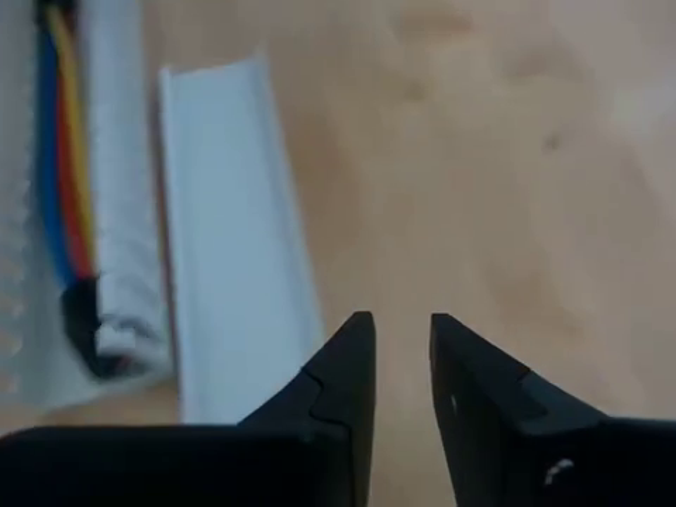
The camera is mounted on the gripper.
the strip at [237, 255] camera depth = 197 millimetres
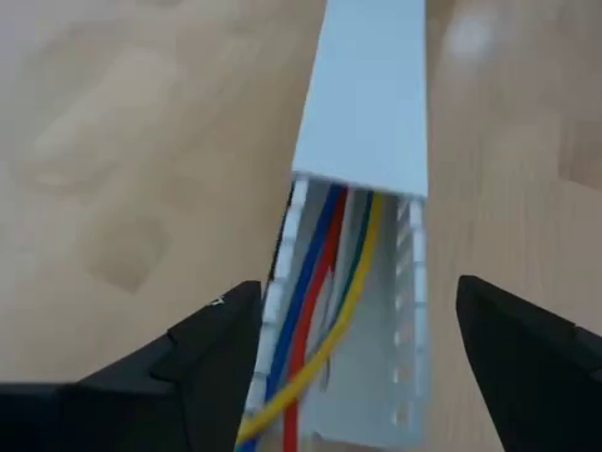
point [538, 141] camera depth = 243 millimetres
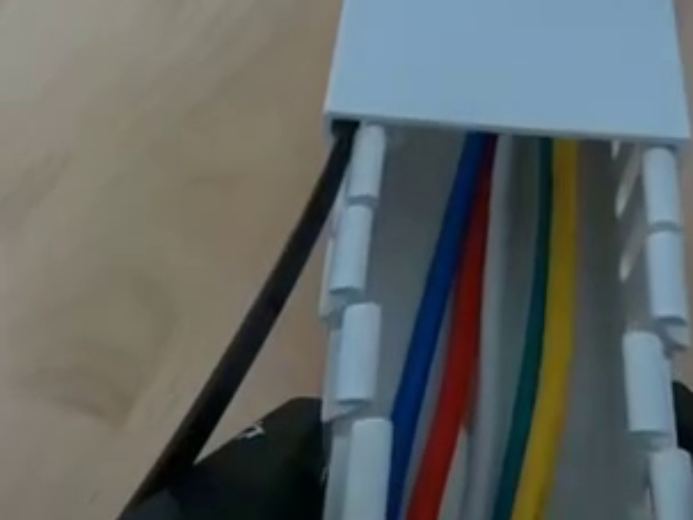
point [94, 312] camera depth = 161 millimetres
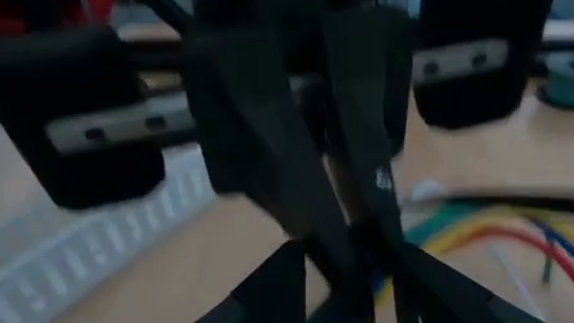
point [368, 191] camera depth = 119 millimetres
